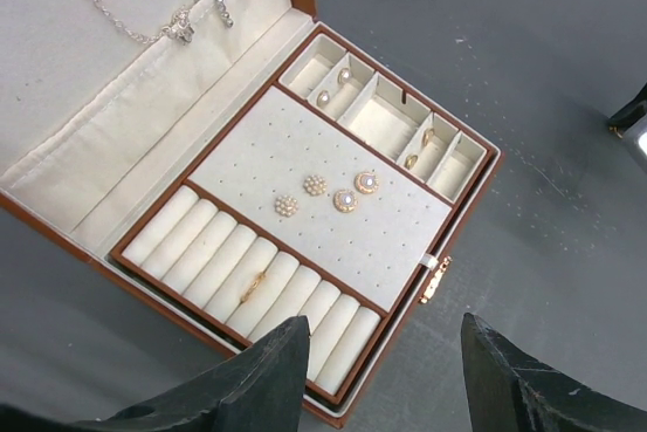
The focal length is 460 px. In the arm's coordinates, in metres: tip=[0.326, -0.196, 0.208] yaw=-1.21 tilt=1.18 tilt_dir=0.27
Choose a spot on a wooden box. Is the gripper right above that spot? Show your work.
Wooden box: pixel (70, 93)
Spot straight below the gripper: (338, 365)
Offset right in the picture ~ -0.140 m
Offset up in the picture ~ 0.118 m
Picture right, in the arm's axes = (cos(yaw), sin(yaw)) = (cos(-1.21), sin(-1.21)) = (0.353, -0.936)
Picture up, in the arm's axes = (-sin(yaw), cos(yaw)) = (0.936, 0.353)
Move = offset right * picture right + offset up * picture up = -0.140 * (0.353, -0.936) + 0.118 * (0.936, 0.353) = (0.061, 0.173) m
Goal = tip + move = (0.326, -0.196) + (0.061, 0.173) = (0.387, -0.023) m
Length of the move = sqrt(0.061**2 + 0.173**2) = 0.183 m
Lined up (within 0.02 m)? 0.183 >= 0.02, so no
